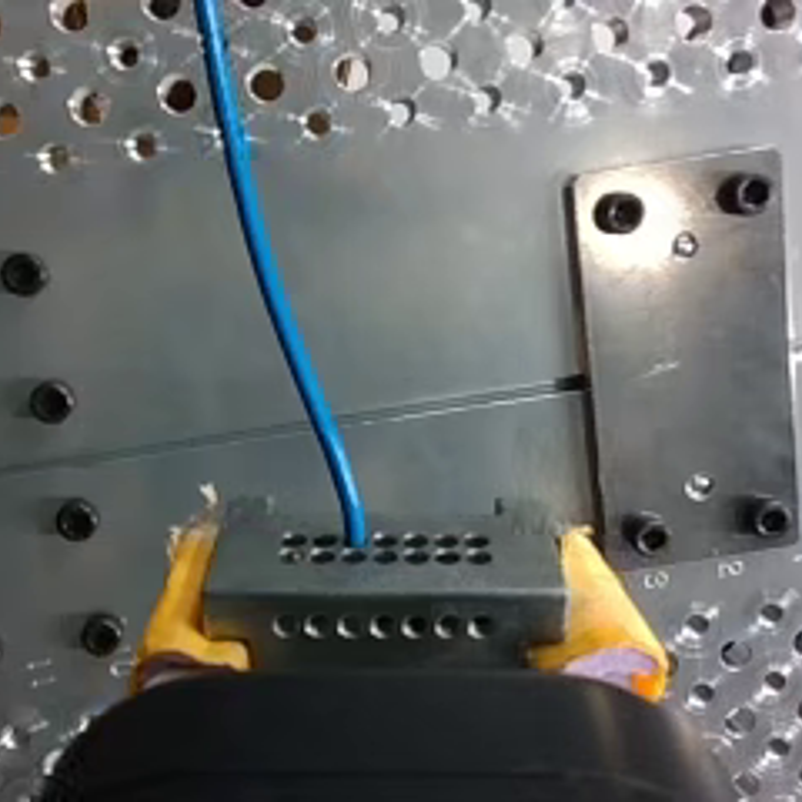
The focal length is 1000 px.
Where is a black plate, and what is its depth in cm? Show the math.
Location: (686, 352)
Edge pixels: (672, 159), (704, 556)
Apparent size = √((704 − 672)² + (556 − 159)²) = 398 px
Real size ≈ 9.9 cm
Distance = focal length × real size ÷ apparent size = 1000 × 9.9 ÷ 398 = 24.9 cm
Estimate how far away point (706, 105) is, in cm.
23.9
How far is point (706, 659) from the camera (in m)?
0.271
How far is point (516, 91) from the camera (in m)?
0.234
